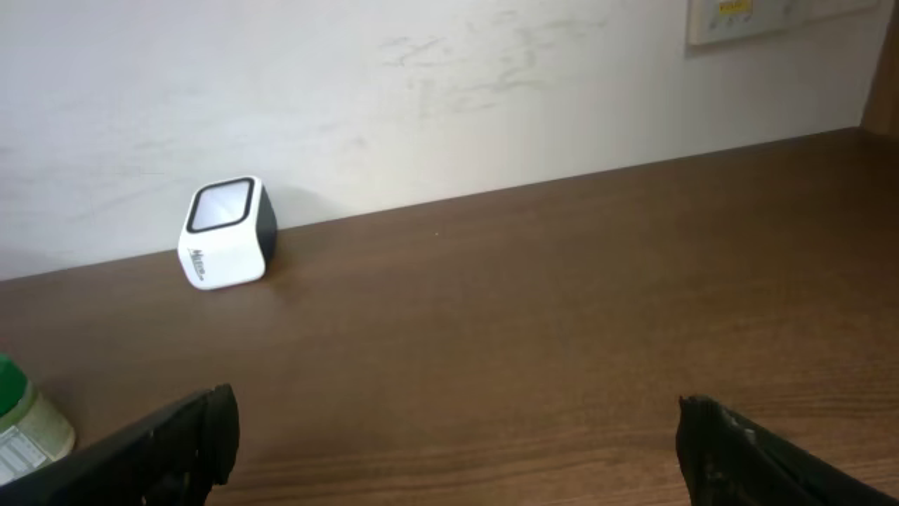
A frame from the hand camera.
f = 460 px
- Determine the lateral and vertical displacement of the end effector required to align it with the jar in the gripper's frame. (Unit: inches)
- 11.1 in to the left, then 6.7 in down.
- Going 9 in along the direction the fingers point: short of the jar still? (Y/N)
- N.
